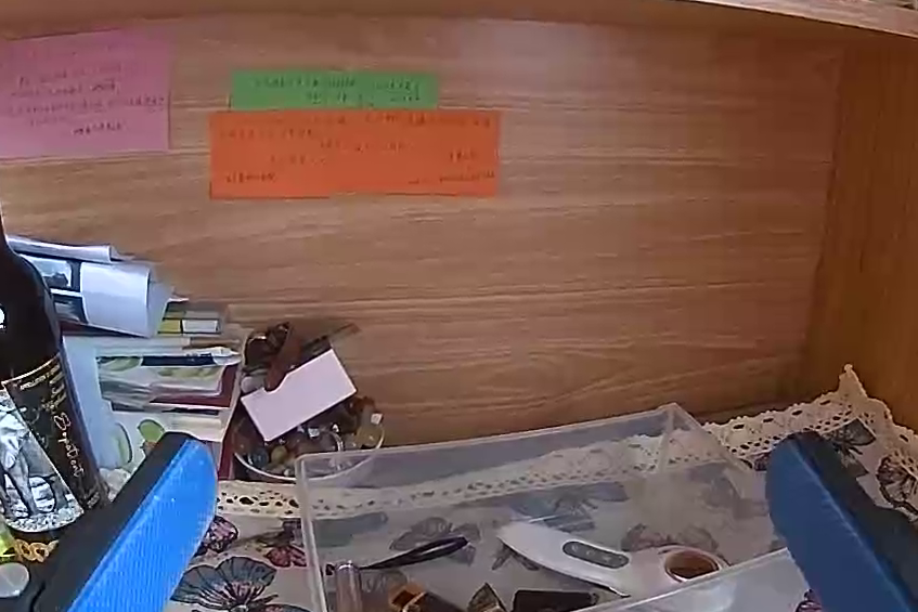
Dragging the orange note to the right in the image: toward the centre or away from the centre?
Answer: toward the centre
Reading the photo right to left like a line of Arabic text, do you come to the orange note after or before the photo's centre?
Answer: after
